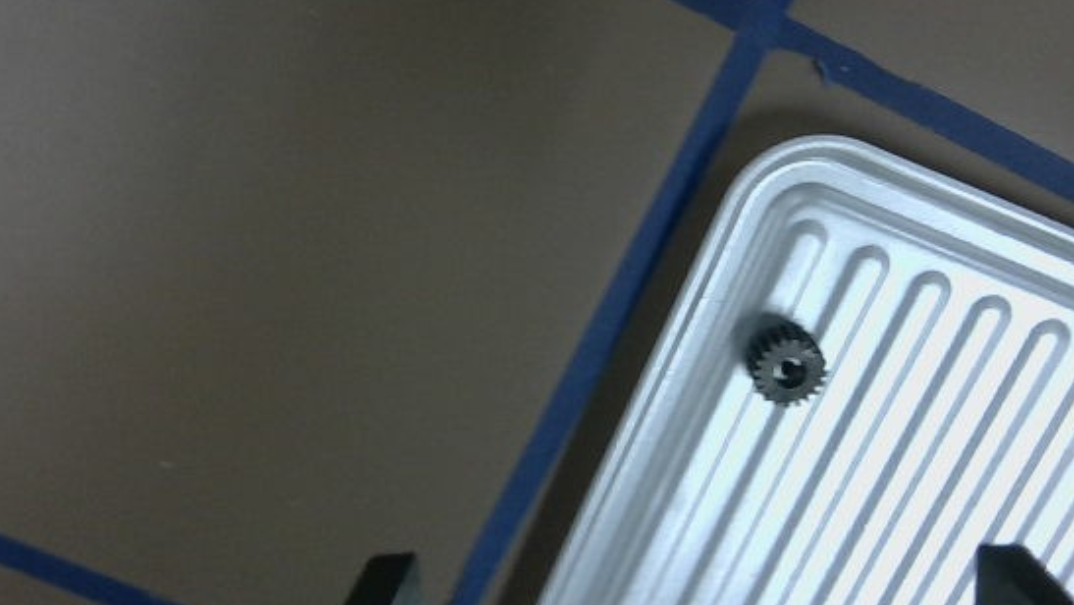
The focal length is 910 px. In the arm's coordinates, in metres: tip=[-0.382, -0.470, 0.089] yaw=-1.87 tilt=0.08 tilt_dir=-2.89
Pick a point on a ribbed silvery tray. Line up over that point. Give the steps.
Ribbed silvery tray: at (915, 556)
Spot straight below the gripper: (650, 374)
Gap right in the image ≈ 0.083 m
Gap up in the image ≈ -0.064 m
Image right, in the arm's axes = (cos(yaw), sin(yaw)) = (cos(-1.87), sin(-1.87)) = (-0.295, -0.956)
Image up, in the arm's axes = (-sin(yaw), cos(yaw)) = (0.956, -0.295)
Move = gap right × image right + gap up × image up = 0.083 × (-0.295, -0.956) + (-0.064) × (0.956, -0.295) = (-0.086, -0.060) m
New position = tip + move = (-0.382, -0.470) + (-0.086, -0.060) = (-0.468, -0.530) m
Distance to move = √((-0.086)² + (-0.060)²) = 0.105 m
Lined up to begin with (within 0.02 m)? 0.105 ≥ 0.02, so no
